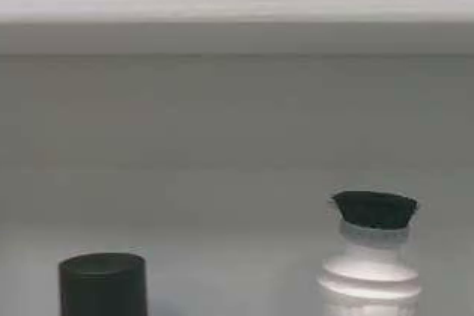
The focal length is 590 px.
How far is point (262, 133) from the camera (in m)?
0.26
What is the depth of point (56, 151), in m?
0.26
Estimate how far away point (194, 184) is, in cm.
26.3
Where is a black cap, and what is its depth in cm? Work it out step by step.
Pixel: (104, 283)
Opposite edges: (61, 299), (147, 295)
Apparent span = sqrt((147 - 61)^2 + (299 - 295)^2) = 86 px
Real span ≈ 3.1 cm
Depth = focal length * real span / apparent span = 590 * 3.1 / 86 = 21.3 cm
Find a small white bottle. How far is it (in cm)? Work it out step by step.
Pixel: (372, 291)
Opposite edges: (322, 291), (420, 291)
Apparent span = 420 - 322 = 98 px
Real span ≈ 3.5 cm
Depth = focal length * real span / apparent span = 590 * 3.5 / 98 = 21.1 cm
